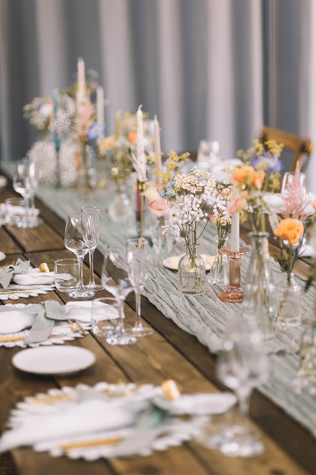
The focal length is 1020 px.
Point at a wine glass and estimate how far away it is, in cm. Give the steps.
Position in the image: (242, 381)
Opposite edges: (241, 455), (244, 321)
Size in the image = √((244 - 241)² + (455 - 321)²) = 134 px
Physical size ≈ 20.3 cm
Depth = focal length × physical size / size in the image = 1020 × 20.3 / 134 = 154.5 cm
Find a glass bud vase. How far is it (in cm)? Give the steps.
Position in the image: (260, 287)
Opposite edges: (258, 233), (265, 339)
Size in the image = √((265 - 258)² + (339 - 233)²) = 106 px
Physical size ≈ 20.4 cm
Depth = focal length × physical size / size in the image = 1020 × 20.4 / 106 = 196.3 cm
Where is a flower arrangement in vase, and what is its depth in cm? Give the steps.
Position in the image: (190, 222)
Opposite edges: (190, 293), (192, 169)
Size in the image = √((192 - 190)² + (293 - 169)²) = 124 px
Physical size ≈ 27.2 cm
Depth = focal length × physical size / size in the image = 1020 × 27.2 / 124 = 223.7 cm
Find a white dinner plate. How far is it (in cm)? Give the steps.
Position in the image: (54, 360)
Opposite edges: (12, 361), (94, 358)
Size in the image = √((94 - 12)² + (361 - 358)²) = 82 px
Physical size ≈ 15.1 cm
Depth = focal length × physical size / size in the image = 1020 × 15.1 / 82 = 187.8 cm
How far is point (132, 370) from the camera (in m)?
1.846
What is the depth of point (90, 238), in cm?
224.4
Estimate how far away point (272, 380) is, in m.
1.785
